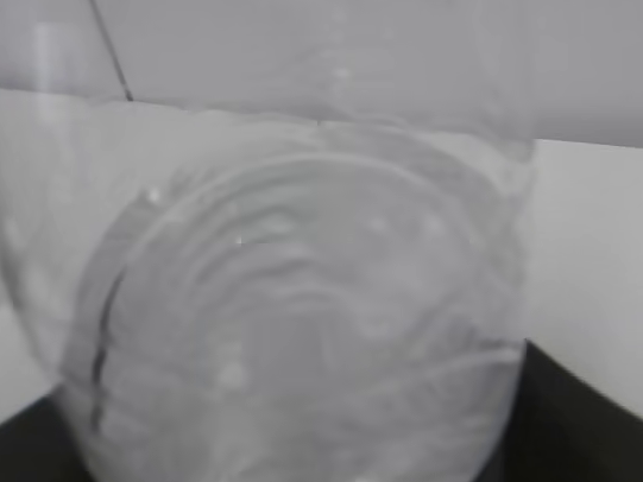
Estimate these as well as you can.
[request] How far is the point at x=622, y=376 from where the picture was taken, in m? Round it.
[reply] 0.21
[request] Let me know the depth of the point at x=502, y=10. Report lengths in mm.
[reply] 316
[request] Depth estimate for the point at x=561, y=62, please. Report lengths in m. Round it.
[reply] 0.32
